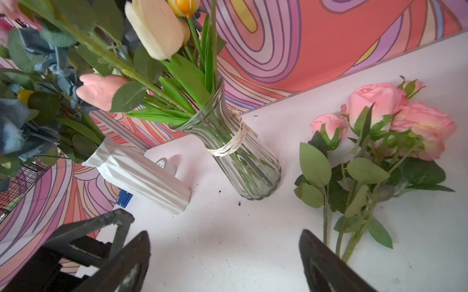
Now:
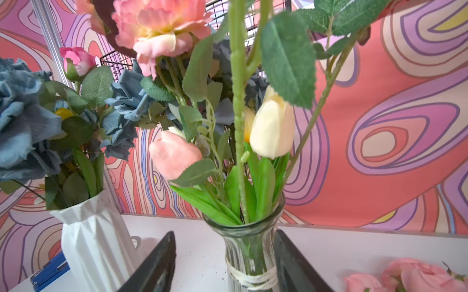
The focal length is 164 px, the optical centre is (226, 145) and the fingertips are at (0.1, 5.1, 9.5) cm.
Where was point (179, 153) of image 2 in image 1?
[102, 89]
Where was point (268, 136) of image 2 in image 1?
[149, 43]
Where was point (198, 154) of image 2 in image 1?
[119, 82]
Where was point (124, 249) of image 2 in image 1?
[147, 167]
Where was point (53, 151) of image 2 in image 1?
[43, 126]
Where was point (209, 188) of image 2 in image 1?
[154, 103]
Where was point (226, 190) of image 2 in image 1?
[172, 98]
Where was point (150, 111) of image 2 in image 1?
[71, 60]
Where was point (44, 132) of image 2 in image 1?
[20, 117]
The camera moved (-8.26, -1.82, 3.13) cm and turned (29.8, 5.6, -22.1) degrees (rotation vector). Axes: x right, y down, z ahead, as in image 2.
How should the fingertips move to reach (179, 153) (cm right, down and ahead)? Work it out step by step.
In image 1: (102, 89)
Lens distortion: small
Without the rotation = (102, 89) rotated by (-29.8, -5.6, 22.1) degrees = (104, 130)
Disparity in x = 104 - 179 = -75 px
Pixels from centre = 104 - 226 = -122 px
Depth = (focal length * move right - pixels from centre * move ahead) / disparity = (164 * (-8.26) - (-122) * 3.13) / (-75) = (-1354.64 - (-381.86)) / (-75) = -972.78 / (-75) = 13.0 cm
Right of the camera = (x - centre x) * depth / focal length = (179 - 226) * 13.0 / 164 = -3.7 cm
Down from the camera = (y - centre y) * depth / focal length = (153 - 145) * 13.0 / 164 = 0.6 cm
From the fingertips = (right, down, depth) - fingertips = (-3.7, 0.6, 13.0) - (0.1, 5.1, 9.5) = (-3.8, -4.5, 3.5) cm
Would the fingertips close on that exact spot? no
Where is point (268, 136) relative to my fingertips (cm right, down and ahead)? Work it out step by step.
In image 1: (149, 43)
Lens distortion: small
Without the rotation = (149, 43) rotated by (-29.8, -5.6, 22.1) degrees = (169, 116)
Disparity in x = 169 - 268 = -99 px
Pixels from centre = 169 - 226 = -57 px
Depth = (focal length * move right - pixels from centre * move ahead) / disparity = (164 * (-8.26) - (-57) * 3.13) / (-99) = (-1354.64 - (-178.41)) / (-99) = -1176.23 / (-99) = 11.9 cm
Right of the camera = (x - centre x) * depth / focal length = (268 - 226) * 11.9 / 164 = 3.0 cm
Down from the camera = (y - centre y) * depth / focal length = (136 - 145) * 11.9 / 164 = -0.7 cm
From the fingertips = (right, down, depth) - fingertips = (3.0, -0.7, 11.9) - (0.1, 5.1, 9.5) = (2.9, -5.8, 2.4) cm
Would the fingertips close on that exact spot? no
